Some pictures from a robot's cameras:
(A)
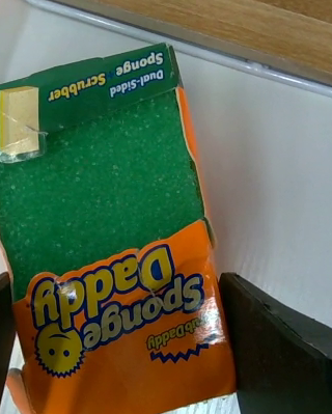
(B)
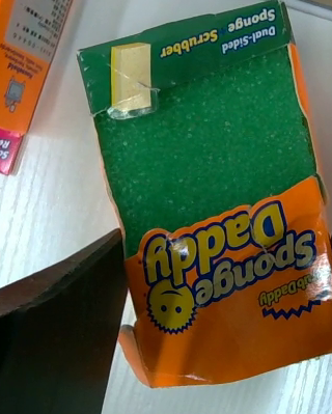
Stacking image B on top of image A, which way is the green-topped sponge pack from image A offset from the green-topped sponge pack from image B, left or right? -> left
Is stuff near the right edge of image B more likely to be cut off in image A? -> no
